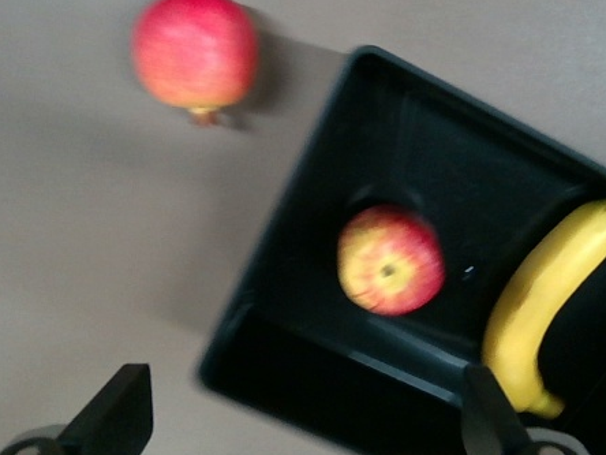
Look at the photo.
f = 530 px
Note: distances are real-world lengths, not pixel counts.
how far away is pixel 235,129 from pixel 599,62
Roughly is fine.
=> 27 centimetres
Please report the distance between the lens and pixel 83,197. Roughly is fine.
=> 43 centimetres
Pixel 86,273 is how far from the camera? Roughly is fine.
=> 45 centimetres
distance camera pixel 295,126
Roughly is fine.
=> 39 centimetres
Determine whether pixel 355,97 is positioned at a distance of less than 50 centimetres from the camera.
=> yes
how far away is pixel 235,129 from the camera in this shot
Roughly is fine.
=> 40 centimetres
